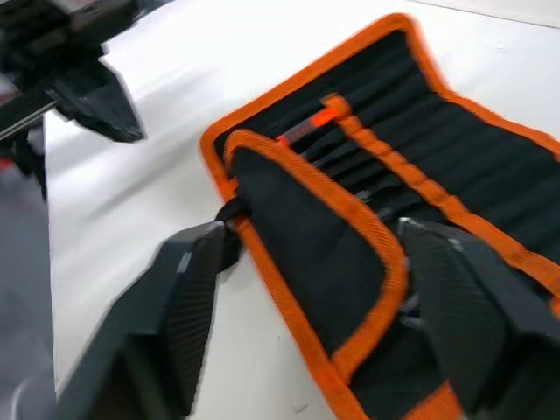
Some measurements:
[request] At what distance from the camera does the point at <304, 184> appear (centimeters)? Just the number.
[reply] 20.3
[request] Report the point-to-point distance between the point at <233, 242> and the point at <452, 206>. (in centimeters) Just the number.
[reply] 11.5
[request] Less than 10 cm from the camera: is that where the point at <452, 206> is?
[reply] No.
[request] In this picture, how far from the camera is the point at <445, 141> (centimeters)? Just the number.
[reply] 18.8
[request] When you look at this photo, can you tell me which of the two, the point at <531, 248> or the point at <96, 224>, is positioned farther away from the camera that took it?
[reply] point at <96, 224>
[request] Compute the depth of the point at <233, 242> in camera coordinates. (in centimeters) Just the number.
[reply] 19.3
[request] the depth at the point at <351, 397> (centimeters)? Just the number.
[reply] 12.7
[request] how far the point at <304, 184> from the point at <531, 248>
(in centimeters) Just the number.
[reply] 11.4
